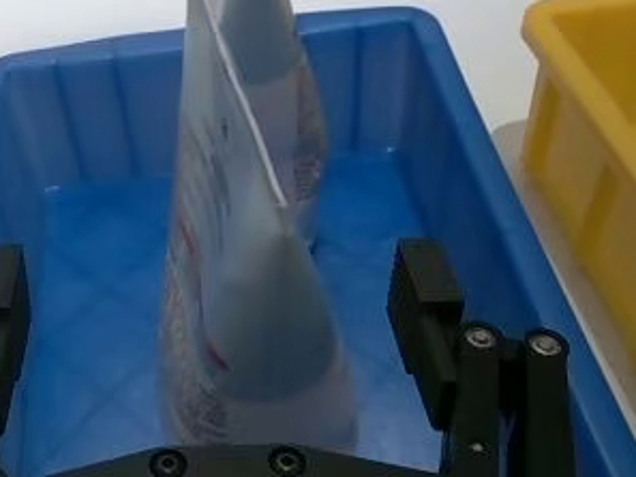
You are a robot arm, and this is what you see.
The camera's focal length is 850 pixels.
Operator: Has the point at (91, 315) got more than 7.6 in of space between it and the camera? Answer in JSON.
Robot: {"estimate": true}
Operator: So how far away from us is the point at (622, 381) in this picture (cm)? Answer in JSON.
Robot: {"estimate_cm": 33}
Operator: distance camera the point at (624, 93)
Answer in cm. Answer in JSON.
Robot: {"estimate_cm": 39}
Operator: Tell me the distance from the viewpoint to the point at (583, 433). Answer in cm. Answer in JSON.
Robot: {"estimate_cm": 24}
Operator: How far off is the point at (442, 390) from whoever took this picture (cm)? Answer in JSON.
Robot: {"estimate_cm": 16}
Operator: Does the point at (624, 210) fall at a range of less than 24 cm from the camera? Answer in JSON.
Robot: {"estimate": false}
